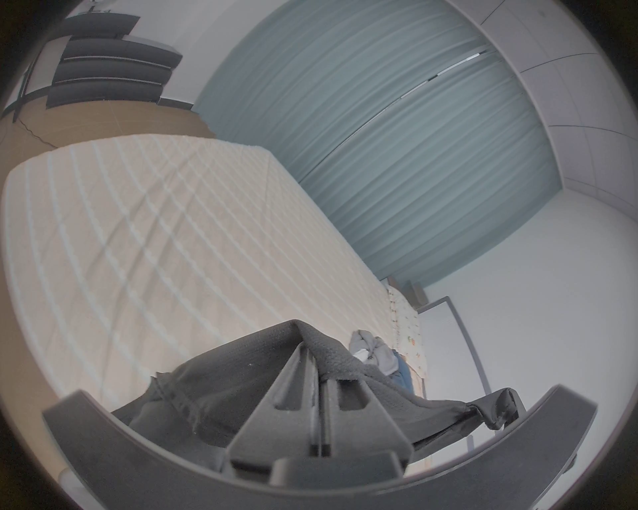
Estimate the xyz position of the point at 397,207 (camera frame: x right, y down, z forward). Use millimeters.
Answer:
(718, -427, 1434)

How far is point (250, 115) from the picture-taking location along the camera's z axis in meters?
1.31

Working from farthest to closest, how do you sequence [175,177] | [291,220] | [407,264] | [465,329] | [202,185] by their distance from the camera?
1. [407,264]
2. [465,329]
3. [291,220]
4. [202,185]
5. [175,177]

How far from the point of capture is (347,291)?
2.868ft

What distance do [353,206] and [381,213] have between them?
0.866ft

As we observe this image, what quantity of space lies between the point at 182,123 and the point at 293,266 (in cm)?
189.4

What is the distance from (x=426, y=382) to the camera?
0.92 metres

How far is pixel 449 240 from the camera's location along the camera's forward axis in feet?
4.78

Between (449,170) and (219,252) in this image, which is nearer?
(219,252)

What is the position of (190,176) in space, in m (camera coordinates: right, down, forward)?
(-0.422, -0.258, 0.459)

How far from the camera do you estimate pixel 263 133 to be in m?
1.37

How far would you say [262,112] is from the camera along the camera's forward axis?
4.194ft

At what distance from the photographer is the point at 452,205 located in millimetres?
1297

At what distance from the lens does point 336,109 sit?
116.8cm

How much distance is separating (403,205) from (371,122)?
75.8cm

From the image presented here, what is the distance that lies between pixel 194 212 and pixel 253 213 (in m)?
0.24

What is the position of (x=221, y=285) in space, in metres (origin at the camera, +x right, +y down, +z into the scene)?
(-0.236, 0.076, 0.384)

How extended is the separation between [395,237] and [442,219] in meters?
0.49

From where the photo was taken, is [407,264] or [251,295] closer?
[251,295]

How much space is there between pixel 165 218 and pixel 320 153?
1362mm

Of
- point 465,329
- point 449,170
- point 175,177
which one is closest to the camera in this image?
point 175,177

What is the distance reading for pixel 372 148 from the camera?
1.26 m

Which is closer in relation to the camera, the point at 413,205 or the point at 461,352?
the point at 461,352
